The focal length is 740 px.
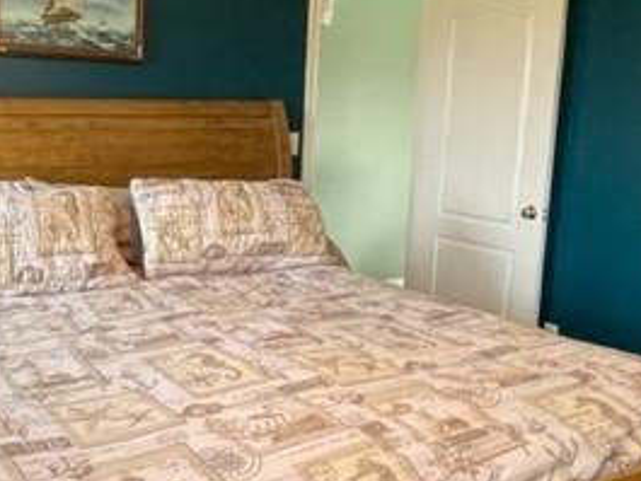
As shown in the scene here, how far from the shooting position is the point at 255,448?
1326 millimetres

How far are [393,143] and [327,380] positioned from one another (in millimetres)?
3782

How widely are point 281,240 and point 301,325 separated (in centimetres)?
75

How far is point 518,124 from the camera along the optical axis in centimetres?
358

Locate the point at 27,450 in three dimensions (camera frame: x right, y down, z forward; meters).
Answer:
(-0.51, 0.37, 1.23)

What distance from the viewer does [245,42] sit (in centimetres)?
346

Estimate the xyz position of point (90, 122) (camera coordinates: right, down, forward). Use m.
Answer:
(-0.97, -0.50, 2.96)

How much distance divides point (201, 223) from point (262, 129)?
0.93 metres

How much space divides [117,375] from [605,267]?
2.54 metres

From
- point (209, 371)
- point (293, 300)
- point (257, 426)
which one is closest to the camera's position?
point (257, 426)

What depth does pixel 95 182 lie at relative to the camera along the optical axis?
298 centimetres

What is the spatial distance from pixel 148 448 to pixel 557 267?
9.24ft

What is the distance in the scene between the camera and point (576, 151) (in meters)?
3.62

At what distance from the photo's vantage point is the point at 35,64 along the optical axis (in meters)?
2.89

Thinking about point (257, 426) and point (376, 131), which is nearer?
point (257, 426)

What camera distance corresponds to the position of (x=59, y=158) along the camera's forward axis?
2.88 m

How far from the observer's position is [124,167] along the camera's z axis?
3054 millimetres

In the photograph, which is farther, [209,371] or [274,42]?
[274,42]

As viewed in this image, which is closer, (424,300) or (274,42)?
(424,300)

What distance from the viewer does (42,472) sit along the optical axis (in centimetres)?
116

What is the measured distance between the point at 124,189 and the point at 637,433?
2.02 meters

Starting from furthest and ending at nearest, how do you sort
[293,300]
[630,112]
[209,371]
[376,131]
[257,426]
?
[376,131] → [630,112] → [293,300] → [209,371] → [257,426]

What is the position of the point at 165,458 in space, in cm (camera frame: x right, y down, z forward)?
(-27, 38, 126)
